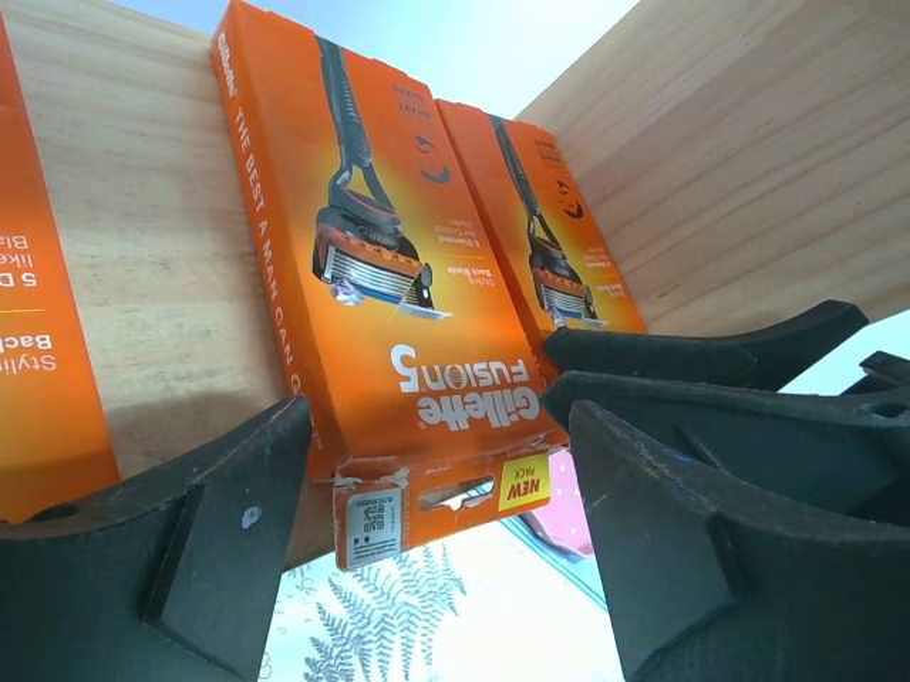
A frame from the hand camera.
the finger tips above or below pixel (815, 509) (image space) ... above
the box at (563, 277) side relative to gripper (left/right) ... right
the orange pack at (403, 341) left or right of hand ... left
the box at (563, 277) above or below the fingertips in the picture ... above
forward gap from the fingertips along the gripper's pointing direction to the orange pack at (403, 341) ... 3.7 centimeters
